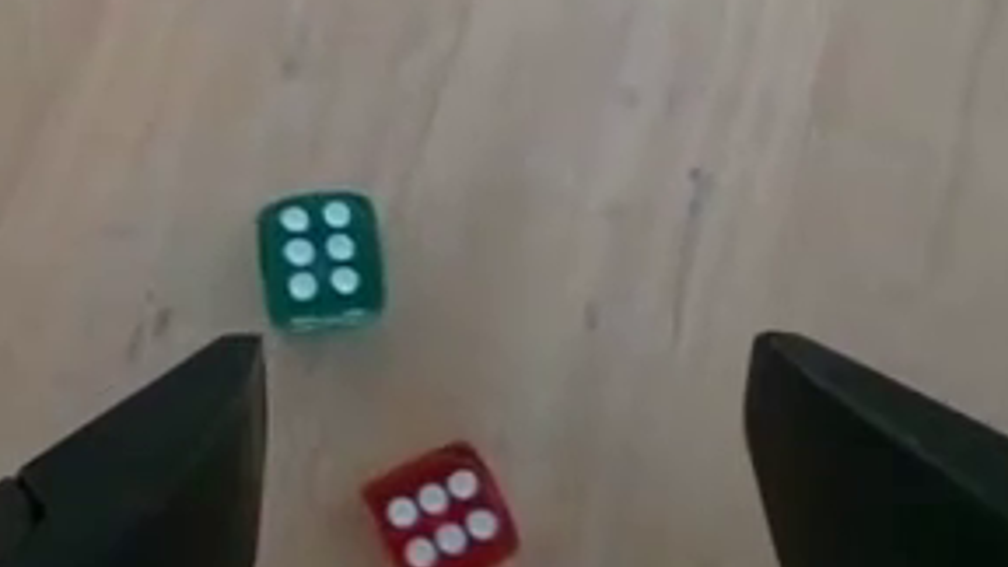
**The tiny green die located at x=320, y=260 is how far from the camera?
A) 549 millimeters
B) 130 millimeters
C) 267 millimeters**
B

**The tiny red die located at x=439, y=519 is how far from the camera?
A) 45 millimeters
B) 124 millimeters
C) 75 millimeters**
B

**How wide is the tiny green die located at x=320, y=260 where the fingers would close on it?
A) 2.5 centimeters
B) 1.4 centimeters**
B

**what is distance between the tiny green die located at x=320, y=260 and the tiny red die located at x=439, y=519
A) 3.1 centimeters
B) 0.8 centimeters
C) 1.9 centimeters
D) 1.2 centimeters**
A

